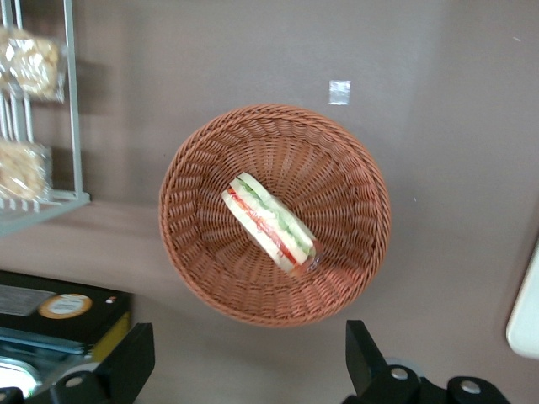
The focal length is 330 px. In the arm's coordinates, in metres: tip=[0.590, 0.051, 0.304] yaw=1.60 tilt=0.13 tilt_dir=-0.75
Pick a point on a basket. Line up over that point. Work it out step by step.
Basket: pixel (300, 155)
Going straight down, the gripper lands at: (278, 200)
Offset right in the picture ~ 0.024 m
Offset up in the picture ~ 0.048 m
Picture right, in the arm's axes = (cos(yaw), sin(yaw)) = (cos(1.60), sin(1.60)) = (-0.029, 1.000)
Picture up, in the arm's axes = (-sin(yaw), cos(yaw)) = (-1.000, -0.029)
Move = offset right * picture right + offset up * picture up = 0.024 * (-0.029, 1.000) + 0.048 * (-1.000, -0.029) = (-0.049, 0.023) m
Goal = tip + move = (0.590, 0.051) + (-0.049, 0.023) = (0.541, 0.074) m
Length of the move = sqrt((-0.049)**2 + 0.023**2) = 0.054 m
Lined up before moving (within 0.02 m)? 0.054 >= 0.02, so no
